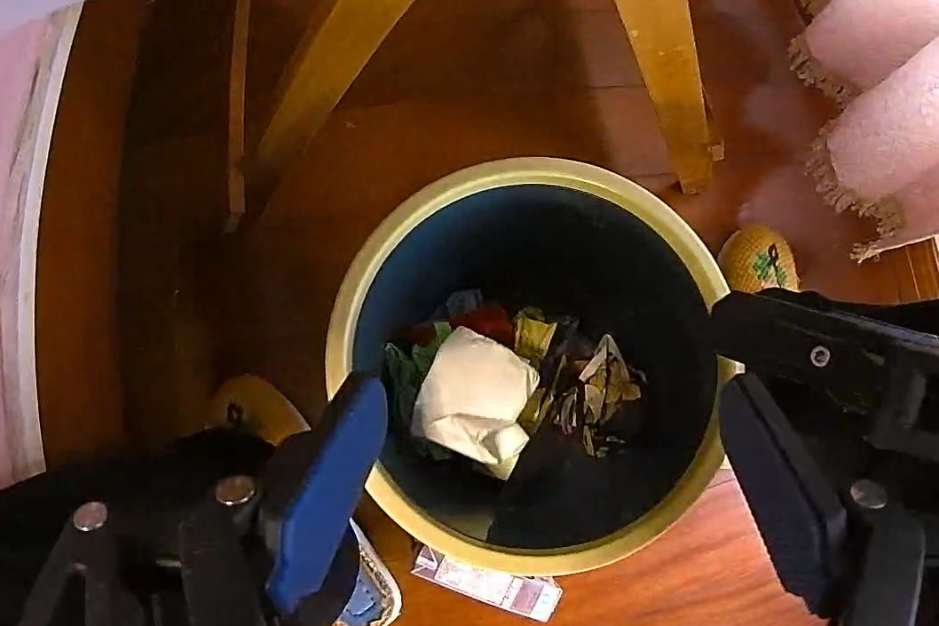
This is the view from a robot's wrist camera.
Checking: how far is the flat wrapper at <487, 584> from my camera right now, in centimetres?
42.6

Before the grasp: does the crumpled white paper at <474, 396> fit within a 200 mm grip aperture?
Yes

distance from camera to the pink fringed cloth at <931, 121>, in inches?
15.6

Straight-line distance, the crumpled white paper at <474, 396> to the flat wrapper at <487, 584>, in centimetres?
22.1

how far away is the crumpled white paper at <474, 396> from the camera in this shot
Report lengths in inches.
14.0

